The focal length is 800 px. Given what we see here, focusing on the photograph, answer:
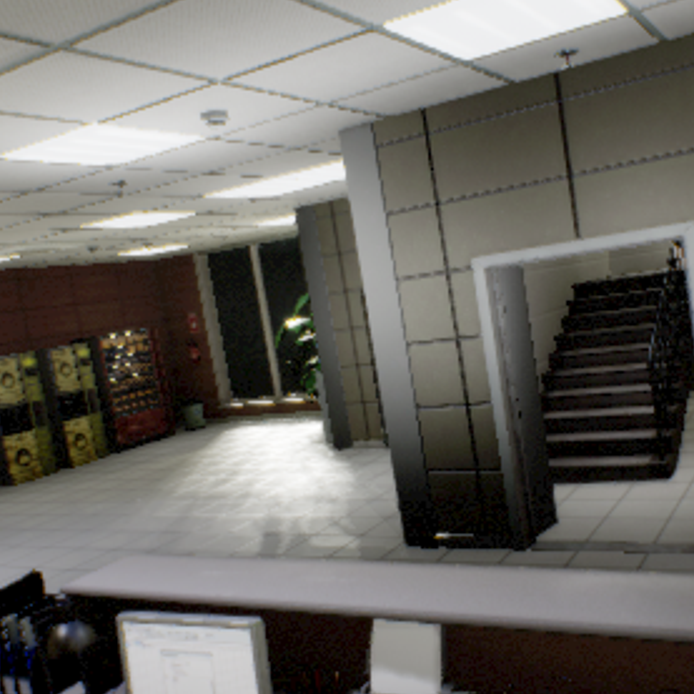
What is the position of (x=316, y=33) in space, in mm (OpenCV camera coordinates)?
(-124, -1480, 3876)

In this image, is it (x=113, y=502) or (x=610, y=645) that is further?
(x=113, y=502)

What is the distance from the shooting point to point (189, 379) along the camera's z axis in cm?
1612

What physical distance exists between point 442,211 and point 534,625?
168 inches

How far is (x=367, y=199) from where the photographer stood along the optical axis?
240 inches

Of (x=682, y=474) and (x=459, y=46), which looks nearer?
(x=459, y=46)

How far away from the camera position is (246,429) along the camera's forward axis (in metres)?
14.3

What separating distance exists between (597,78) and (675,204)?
955 mm

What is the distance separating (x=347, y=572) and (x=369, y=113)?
13.3 feet

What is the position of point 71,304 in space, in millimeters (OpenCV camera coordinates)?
(-4682, -714, 14446)

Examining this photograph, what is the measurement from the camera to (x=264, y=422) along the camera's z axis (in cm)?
1475

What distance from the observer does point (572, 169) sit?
17.2 feet

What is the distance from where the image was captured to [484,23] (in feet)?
13.2

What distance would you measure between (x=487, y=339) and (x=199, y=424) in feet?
34.1

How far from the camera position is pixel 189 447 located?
13.4 m

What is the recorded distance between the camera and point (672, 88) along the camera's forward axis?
15.8 ft

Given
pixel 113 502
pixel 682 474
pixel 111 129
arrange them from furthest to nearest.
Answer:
1. pixel 113 502
2. pixel 682 474
3. pixel 111 129

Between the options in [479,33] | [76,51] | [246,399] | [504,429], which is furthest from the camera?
[246,399]

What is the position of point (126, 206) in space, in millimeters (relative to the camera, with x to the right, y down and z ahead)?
(-2216, -1428, 8548)

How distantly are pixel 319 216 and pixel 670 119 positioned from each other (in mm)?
6229

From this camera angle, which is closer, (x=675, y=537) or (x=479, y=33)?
(x=479, y=33)

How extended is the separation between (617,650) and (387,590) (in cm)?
65

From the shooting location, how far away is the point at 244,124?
5.54m
